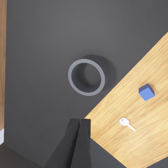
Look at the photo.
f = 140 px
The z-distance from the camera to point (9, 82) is fifty-one centimetres.
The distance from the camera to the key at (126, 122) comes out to forty centimetres.
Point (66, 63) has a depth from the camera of forty centimetres.
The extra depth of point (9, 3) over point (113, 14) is eight centimetres.
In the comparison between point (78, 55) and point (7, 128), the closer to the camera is point (78, 55).
